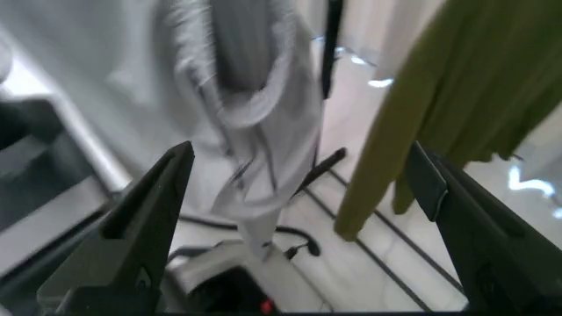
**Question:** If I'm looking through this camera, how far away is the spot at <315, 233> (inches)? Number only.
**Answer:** 42.7

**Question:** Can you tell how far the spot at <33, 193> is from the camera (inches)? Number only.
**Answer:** 13.8

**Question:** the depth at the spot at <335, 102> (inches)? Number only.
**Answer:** 58.8

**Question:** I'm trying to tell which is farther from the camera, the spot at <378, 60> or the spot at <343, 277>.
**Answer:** spot at <378, 60>

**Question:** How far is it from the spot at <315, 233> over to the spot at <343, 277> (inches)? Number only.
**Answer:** 7.2

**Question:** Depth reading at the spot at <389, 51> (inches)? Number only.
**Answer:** 55.1

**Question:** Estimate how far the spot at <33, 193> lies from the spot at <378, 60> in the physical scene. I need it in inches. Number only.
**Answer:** 57.9

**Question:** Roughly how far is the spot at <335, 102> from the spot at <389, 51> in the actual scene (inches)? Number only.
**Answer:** 14.2

